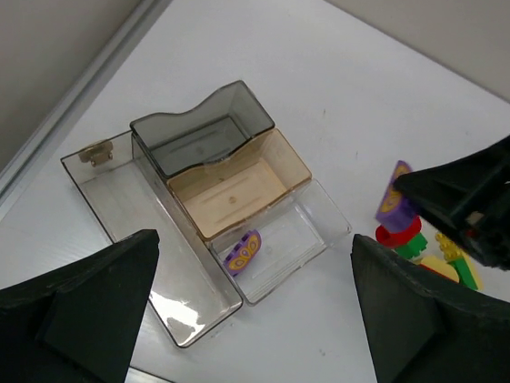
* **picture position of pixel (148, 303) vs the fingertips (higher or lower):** lower
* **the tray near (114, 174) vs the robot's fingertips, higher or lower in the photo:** higher
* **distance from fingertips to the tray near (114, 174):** 0.340 metres
